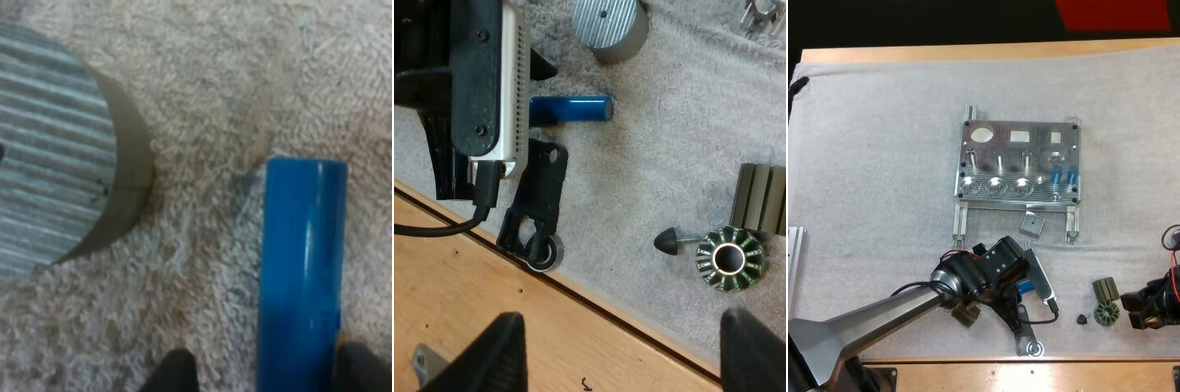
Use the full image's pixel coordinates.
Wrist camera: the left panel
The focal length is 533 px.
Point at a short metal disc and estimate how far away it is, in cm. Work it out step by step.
Location: (29, 149)
Endpoints: (36, 32), (36, 265)
Size in the image = 265 - 32 = 233 px
True size: about 4.4 cm
Distance from the camera = focal length * true size / size in the image = 533 * 4.4 / 233 = 10.1 cm
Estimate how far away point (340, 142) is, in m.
0.13
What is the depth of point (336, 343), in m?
0.12
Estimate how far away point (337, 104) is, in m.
0.13
